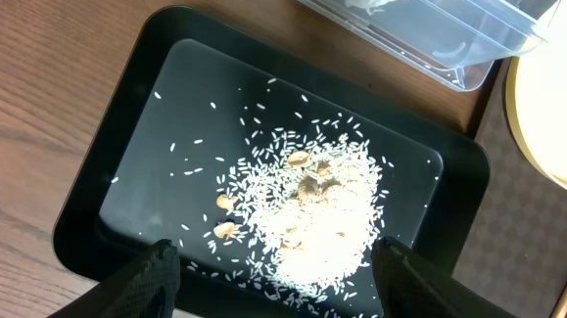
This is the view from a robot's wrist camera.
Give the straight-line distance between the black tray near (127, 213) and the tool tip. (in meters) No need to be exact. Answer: 0.18 m.
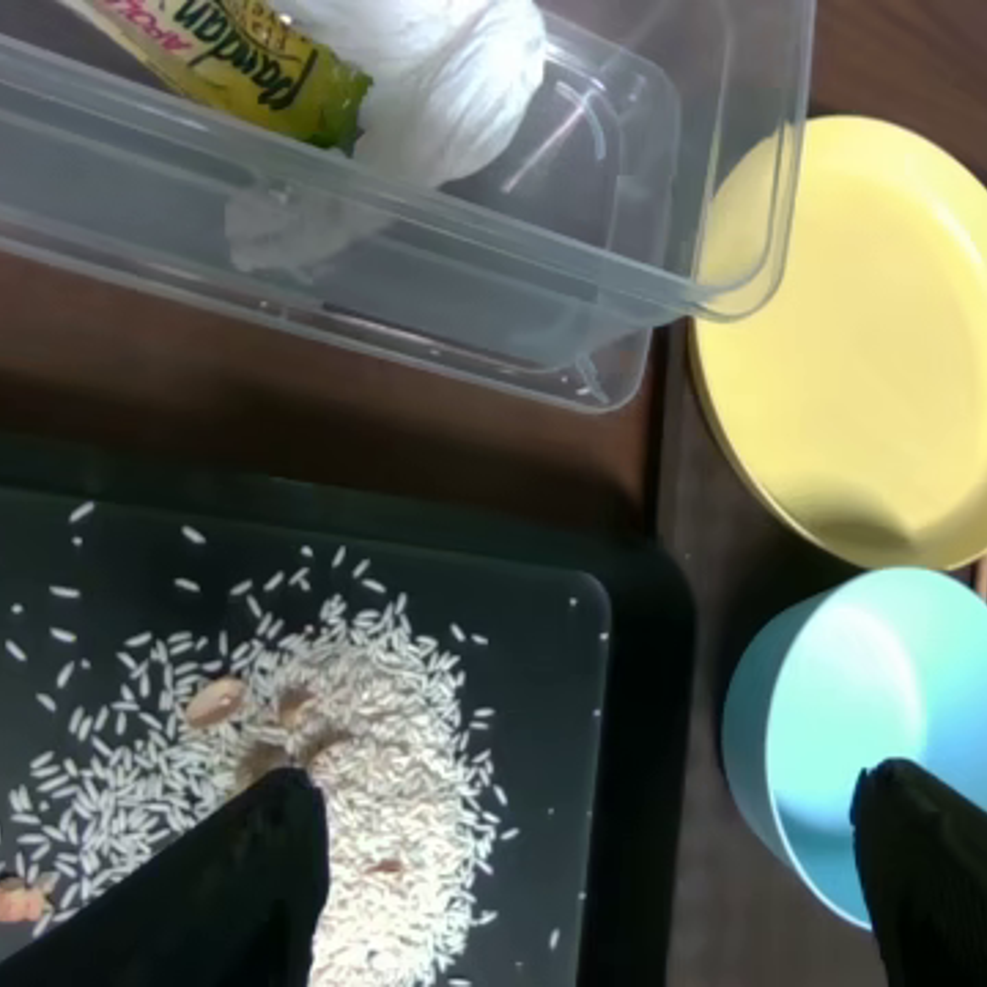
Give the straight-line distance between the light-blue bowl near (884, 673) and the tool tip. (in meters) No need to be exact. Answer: 0.27 m.
